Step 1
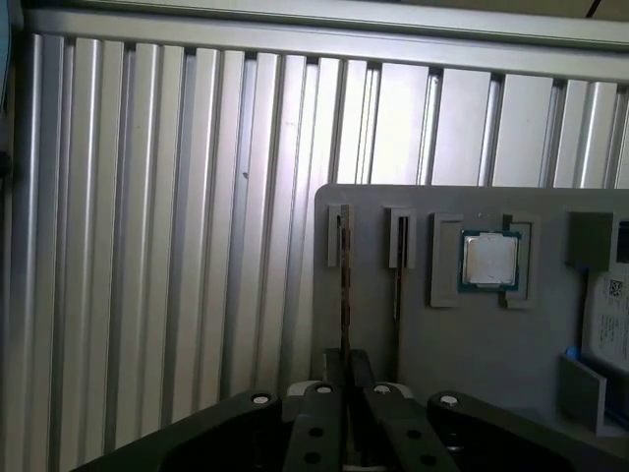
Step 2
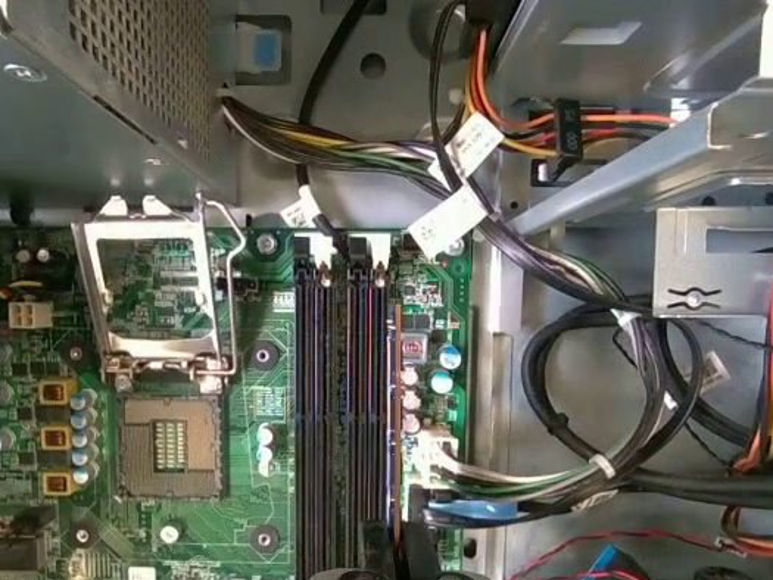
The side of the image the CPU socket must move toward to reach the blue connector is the right.
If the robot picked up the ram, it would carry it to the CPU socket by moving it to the left in the frame.
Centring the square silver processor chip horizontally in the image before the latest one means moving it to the left.
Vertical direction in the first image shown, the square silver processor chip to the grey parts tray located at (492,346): down.
